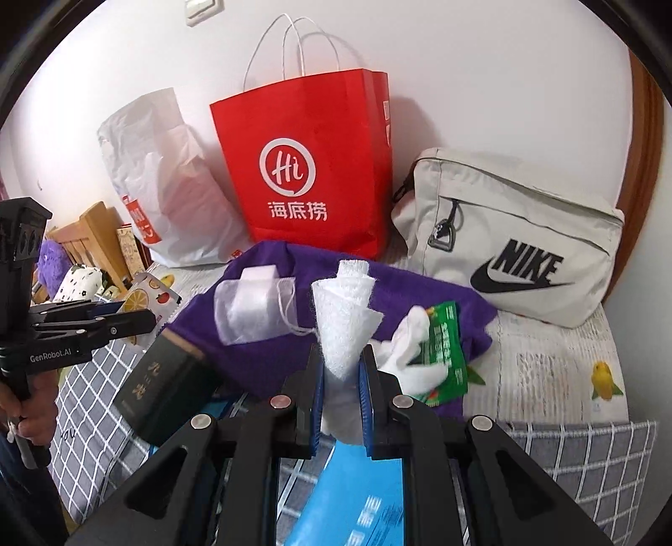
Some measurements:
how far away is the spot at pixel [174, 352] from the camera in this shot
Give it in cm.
The camera is 22.7 centimeters from the spot at pixel [174, 352].
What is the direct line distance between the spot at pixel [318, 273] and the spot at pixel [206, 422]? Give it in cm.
I'd say 32.0 centimeters.
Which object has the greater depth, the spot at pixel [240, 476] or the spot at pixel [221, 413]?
The spot at pixel [221, 413], I'd say.
